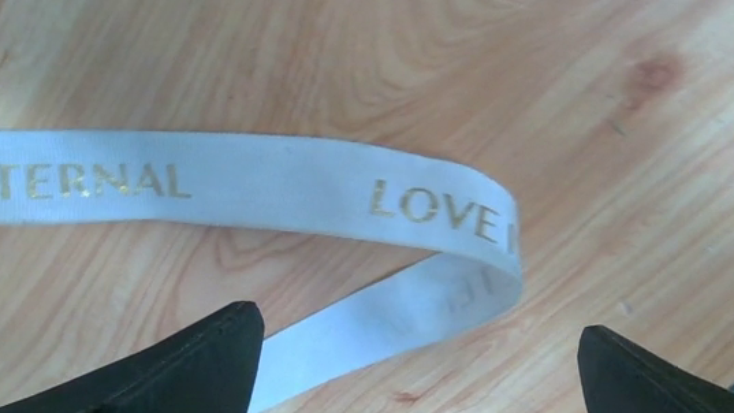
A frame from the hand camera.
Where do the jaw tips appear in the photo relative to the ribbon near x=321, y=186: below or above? below
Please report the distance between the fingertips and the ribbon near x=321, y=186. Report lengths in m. 0.049
